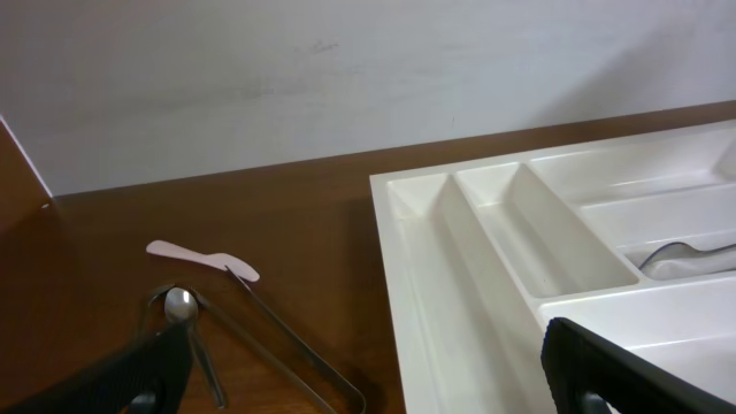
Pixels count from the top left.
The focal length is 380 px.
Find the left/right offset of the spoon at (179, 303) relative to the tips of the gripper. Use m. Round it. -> The left/right displacement of the spoon at (179, 303) relative to the tool tip is 0.17 m left.
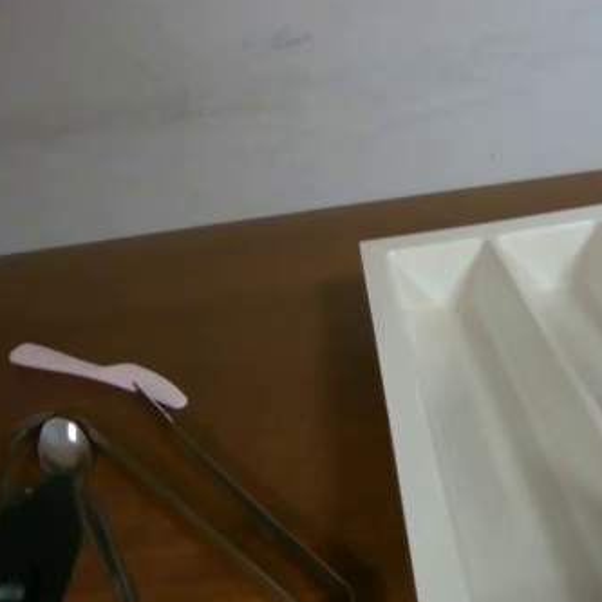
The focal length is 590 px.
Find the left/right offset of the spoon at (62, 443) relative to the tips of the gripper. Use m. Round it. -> The left/right displacement of the spoon at (62, 443) relative to the tool tip is 0.17 m left.
